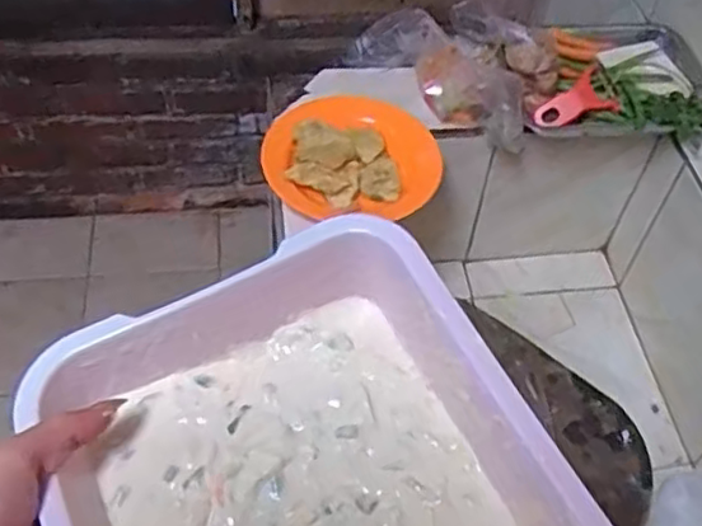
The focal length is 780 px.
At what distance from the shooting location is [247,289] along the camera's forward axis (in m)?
0.47

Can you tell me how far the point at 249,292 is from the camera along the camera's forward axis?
18.42 inches

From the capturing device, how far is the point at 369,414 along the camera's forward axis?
46.1 cm

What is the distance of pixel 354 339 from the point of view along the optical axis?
491 millimetres

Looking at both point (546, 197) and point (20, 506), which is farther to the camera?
point (546, 197)

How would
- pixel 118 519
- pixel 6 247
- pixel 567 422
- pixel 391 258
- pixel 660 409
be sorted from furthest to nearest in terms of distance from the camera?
pixel 6 247 > pixel 660 409 > pixel 567 422 > pixel 391 258 > pixel 118 519

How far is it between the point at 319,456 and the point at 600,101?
734 millimetres

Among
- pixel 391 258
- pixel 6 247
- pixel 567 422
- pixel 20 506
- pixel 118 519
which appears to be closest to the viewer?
pixel 20 506

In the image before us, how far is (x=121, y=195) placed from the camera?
1.84 meters

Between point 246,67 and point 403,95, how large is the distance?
70.7 centimetres

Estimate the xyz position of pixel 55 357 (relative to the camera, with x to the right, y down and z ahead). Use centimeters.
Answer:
(-16.2, 5.2, 43.5)

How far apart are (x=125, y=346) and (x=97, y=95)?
4.223 feet

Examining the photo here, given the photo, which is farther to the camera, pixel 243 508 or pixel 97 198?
pixel 97 198

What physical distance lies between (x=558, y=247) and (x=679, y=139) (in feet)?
0.94

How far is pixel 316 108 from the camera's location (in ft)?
3.22

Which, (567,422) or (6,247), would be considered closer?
(567,422)

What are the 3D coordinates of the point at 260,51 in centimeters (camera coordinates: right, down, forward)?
(-18.8, -44.1, 162.0)

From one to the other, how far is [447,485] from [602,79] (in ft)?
2.40

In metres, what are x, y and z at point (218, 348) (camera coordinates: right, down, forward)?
(-0.081, 0.052, 0.484)

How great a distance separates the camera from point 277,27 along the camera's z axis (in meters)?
1.60

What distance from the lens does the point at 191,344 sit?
0.47 m

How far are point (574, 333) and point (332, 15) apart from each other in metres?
0.84

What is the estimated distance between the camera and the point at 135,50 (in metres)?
1.55
